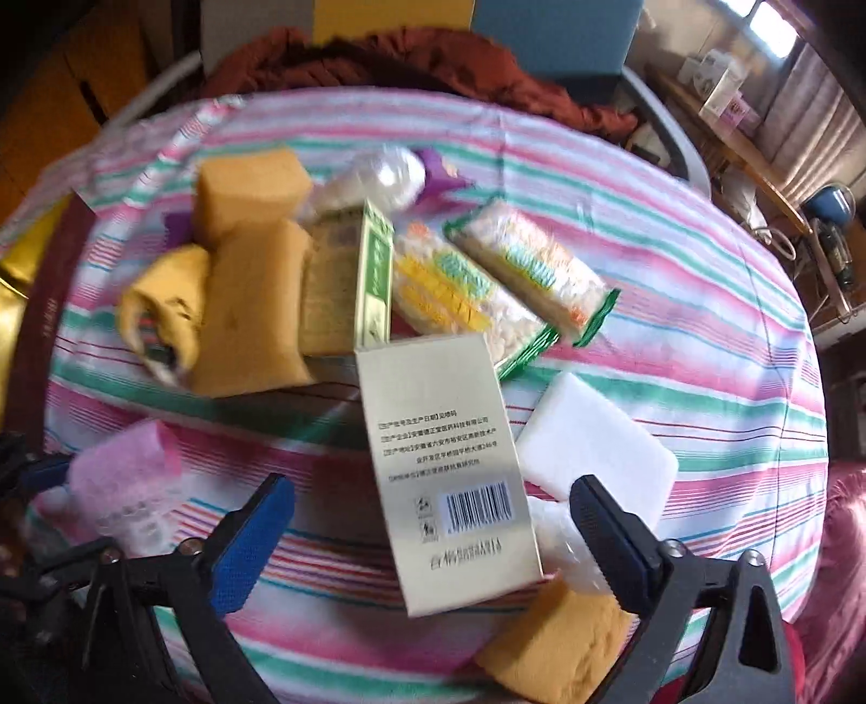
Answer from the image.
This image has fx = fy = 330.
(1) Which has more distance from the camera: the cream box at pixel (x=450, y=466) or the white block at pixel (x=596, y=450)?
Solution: It's the white block.
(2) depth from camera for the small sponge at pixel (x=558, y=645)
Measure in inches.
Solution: 4.0 inches from the camera.
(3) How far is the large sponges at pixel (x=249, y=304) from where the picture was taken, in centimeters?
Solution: Approximately 11.7 centimeters.
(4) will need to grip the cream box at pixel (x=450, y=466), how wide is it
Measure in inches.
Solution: It's about 1.9 inches across.
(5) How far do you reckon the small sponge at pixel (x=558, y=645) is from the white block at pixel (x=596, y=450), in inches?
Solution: It comes to 3.8 inches.
